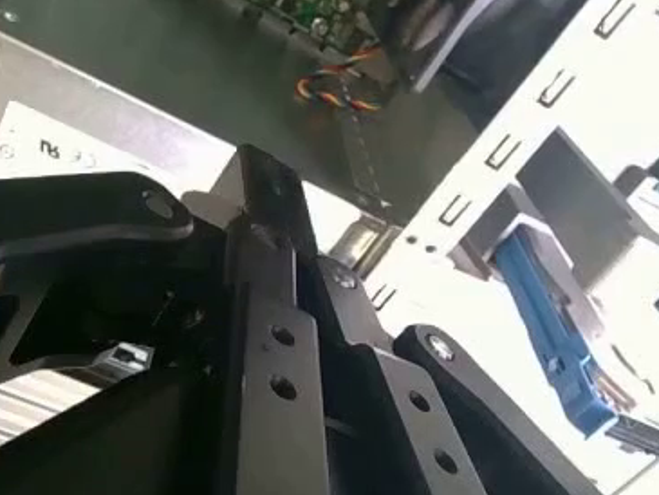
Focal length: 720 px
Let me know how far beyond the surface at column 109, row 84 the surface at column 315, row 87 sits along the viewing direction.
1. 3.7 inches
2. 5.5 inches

1.

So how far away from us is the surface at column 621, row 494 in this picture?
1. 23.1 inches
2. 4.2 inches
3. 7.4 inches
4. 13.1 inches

1.

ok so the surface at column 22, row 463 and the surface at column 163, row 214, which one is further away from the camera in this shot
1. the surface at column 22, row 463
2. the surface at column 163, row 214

2.

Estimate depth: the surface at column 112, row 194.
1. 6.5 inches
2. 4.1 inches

2.

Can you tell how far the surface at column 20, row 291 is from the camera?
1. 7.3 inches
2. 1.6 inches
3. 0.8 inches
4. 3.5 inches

4.

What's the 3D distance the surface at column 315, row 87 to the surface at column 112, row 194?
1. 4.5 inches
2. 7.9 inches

2.

